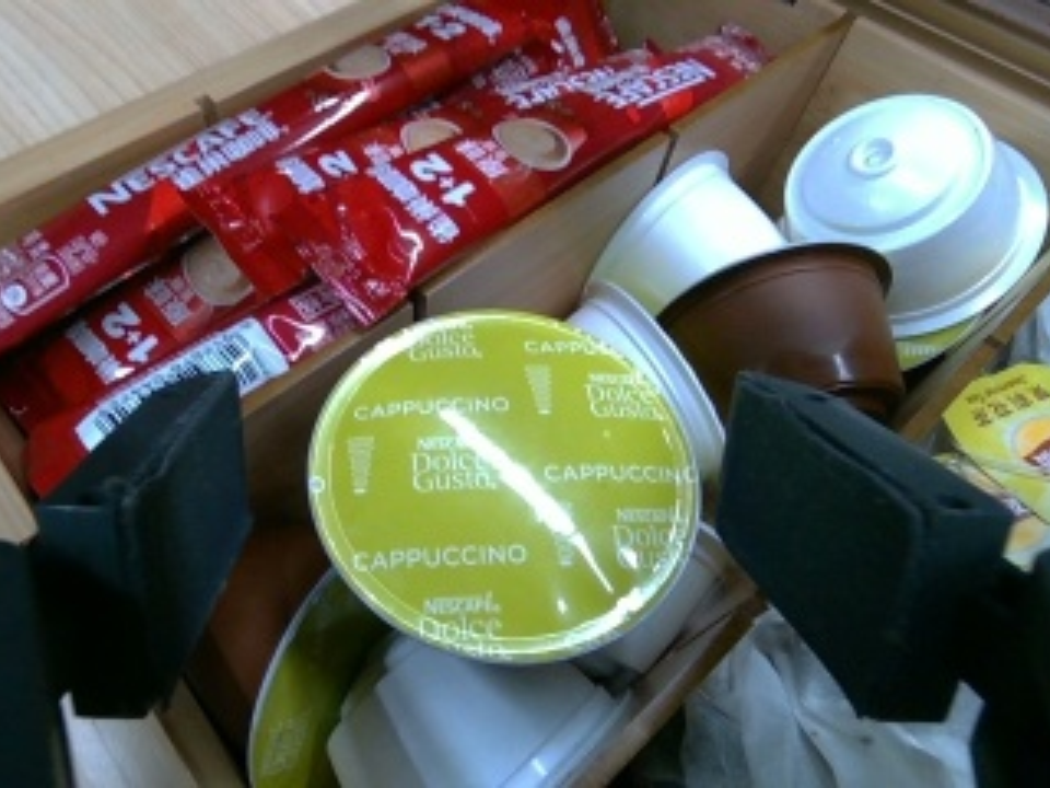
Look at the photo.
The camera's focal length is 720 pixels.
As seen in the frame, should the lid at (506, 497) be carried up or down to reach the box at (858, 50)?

Up.

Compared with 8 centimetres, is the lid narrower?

Yes.

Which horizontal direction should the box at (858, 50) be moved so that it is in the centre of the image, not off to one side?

Left.

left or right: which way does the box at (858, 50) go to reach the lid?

Left.

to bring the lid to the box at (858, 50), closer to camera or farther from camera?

Farther.

